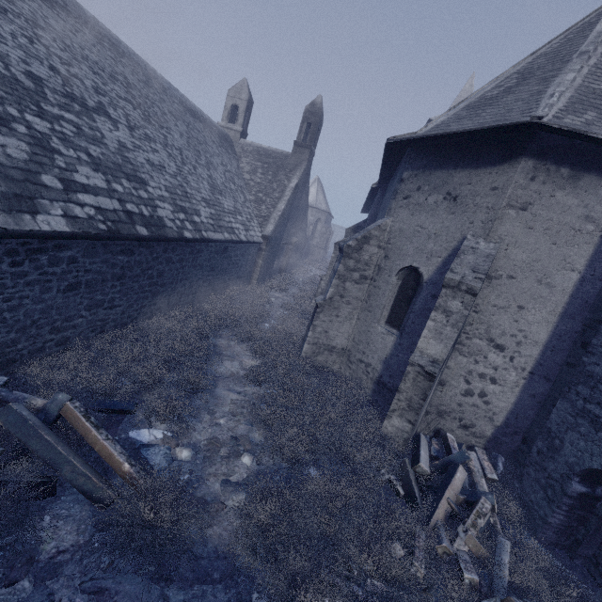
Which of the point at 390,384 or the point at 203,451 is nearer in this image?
the point at 203,451

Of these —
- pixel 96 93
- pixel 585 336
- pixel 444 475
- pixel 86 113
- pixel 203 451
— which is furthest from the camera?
pixel 96 93

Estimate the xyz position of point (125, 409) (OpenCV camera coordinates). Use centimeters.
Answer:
(-321, 199, 550)

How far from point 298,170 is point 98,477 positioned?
66.8ft

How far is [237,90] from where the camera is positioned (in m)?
22.0

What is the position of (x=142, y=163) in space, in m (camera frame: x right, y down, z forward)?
(-4.69, -4.08, 8.91)

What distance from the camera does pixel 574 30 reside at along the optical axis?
24.6 ft

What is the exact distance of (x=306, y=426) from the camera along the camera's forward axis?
5984mm

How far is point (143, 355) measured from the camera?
680cm

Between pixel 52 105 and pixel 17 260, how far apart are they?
13.7ft

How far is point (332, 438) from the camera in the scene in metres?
6.00

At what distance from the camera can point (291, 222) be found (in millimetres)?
22156

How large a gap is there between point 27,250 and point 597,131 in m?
10.4

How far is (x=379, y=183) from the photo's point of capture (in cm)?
1454

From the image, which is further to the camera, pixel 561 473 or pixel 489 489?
pixel 489 489

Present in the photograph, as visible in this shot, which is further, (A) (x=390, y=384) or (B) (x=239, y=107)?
(B) (x=239, y=107)

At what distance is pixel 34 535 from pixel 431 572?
16.1 feet

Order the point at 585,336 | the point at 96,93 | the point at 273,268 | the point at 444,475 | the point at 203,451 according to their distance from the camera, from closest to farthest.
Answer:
the point at 203,451 → the point at 444,475 → the point at 585,336 → the point at 96,93 → the point at 273,268

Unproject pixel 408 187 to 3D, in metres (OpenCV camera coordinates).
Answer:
(3.09, -3.25, 8.63)

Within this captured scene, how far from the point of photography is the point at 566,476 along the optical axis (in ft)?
17.8

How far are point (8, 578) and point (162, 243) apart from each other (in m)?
7.07

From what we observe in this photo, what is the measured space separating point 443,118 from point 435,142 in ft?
3.32

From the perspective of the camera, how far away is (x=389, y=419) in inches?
265
